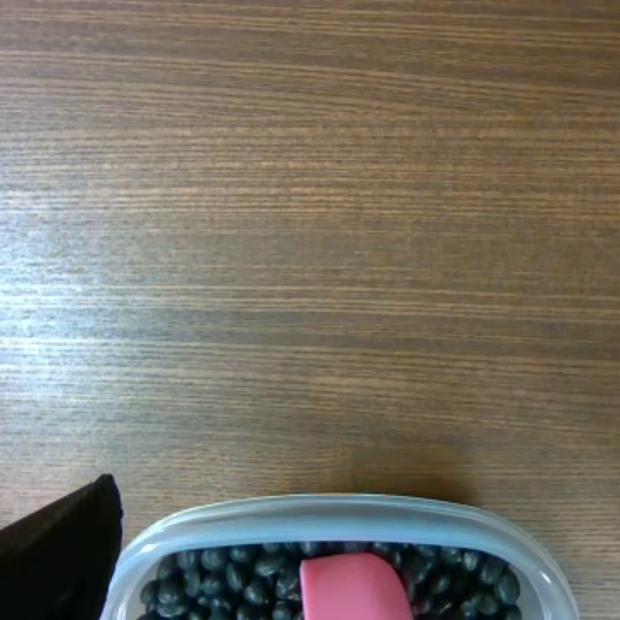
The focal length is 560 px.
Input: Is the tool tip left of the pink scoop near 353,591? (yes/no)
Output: no
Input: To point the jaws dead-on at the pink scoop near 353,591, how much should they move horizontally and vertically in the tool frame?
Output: left 13 mm, down 94 mm
